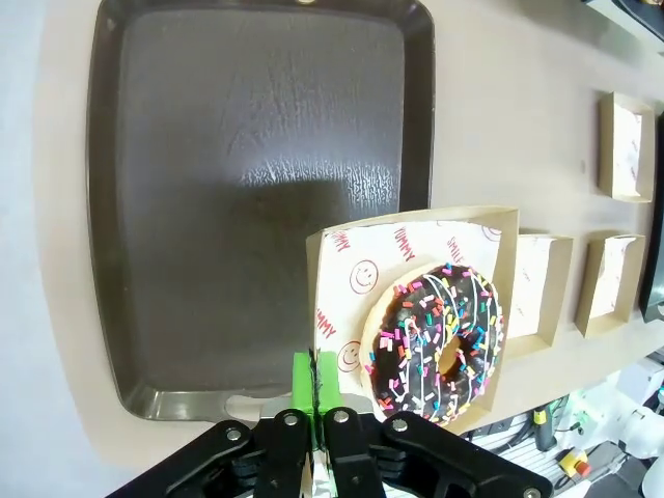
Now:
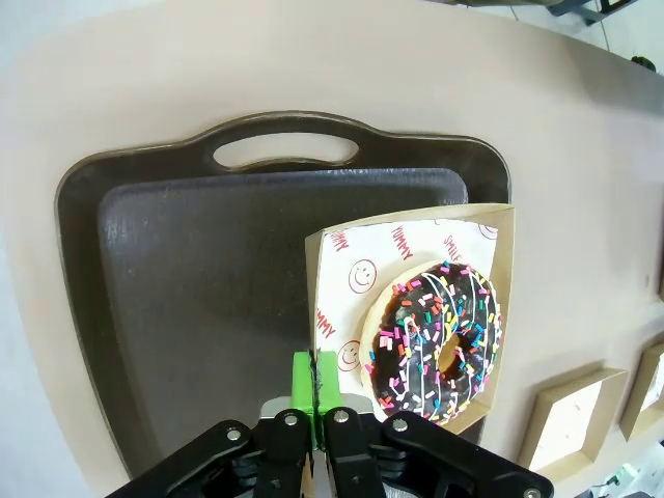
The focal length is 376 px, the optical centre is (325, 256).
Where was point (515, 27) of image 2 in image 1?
out of view
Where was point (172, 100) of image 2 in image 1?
out of view
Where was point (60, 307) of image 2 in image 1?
[71, 98]
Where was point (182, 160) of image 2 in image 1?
out of view
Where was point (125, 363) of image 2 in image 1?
[114, 146]
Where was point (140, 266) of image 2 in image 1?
[147, 63]
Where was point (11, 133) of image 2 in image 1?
out of view
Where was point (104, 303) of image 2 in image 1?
[110, 91]
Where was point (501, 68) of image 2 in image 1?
out of view
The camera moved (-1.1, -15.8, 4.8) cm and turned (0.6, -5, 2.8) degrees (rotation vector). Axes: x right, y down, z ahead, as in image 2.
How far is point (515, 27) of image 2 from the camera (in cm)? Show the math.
In image 1: out of view, so can't triangulate
Depth ≈ 24.0 cm
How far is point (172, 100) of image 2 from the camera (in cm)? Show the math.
In image 1: out of view, so can't triangulate
Depth ≈ 21.0 cm
